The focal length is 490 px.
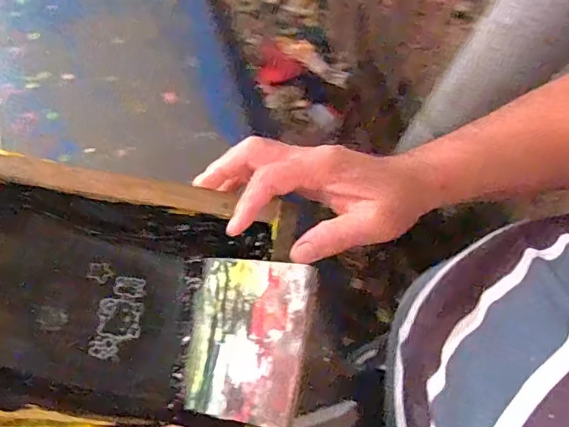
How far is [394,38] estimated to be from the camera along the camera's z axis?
4.263 ft

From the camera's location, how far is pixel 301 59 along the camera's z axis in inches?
64.09

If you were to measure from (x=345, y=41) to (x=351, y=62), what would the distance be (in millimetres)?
69

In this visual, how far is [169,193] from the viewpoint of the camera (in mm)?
385

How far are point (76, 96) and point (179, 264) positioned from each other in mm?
291

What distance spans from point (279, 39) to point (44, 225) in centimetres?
139.8

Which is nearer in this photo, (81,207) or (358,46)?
(81,207)

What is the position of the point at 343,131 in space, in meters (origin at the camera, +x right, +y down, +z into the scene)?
(0.178, -0.256, 1.623)

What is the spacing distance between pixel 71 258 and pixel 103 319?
0.057 meters

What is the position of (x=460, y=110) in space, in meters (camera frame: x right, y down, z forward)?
(0.239, -0.139, 0.732)

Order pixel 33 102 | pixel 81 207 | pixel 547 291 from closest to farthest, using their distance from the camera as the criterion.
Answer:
pixel 547 291, pixel 81 207, pixel 33 102

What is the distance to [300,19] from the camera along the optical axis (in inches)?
65.29

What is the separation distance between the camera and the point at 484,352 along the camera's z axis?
353mm

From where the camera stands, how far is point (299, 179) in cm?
36.1

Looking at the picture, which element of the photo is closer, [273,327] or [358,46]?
[273,327]

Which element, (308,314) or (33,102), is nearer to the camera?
(308,314)

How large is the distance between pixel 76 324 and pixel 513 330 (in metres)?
0.329

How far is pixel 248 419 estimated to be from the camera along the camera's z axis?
36.0cm

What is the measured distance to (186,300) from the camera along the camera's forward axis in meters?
0.404

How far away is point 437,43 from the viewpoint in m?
1.127

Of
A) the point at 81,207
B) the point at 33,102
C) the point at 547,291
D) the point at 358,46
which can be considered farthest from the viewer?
the point at 358,46

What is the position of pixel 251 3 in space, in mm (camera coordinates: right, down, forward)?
(-119, -673, 1645)

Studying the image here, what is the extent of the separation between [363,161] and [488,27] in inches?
13.97
